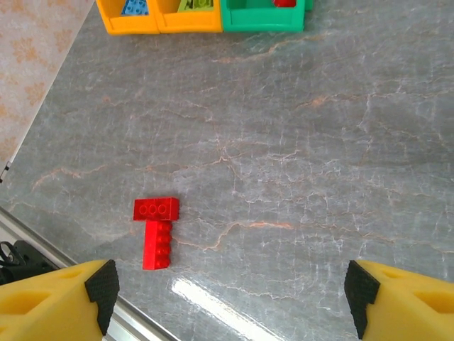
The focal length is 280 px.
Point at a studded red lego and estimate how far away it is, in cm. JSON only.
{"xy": [153, 209], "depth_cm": 39.5}
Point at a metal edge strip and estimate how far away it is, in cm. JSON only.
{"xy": [130, 325], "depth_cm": 38.8}
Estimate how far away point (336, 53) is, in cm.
37.6
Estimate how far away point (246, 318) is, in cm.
33.5
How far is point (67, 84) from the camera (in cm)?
56.7
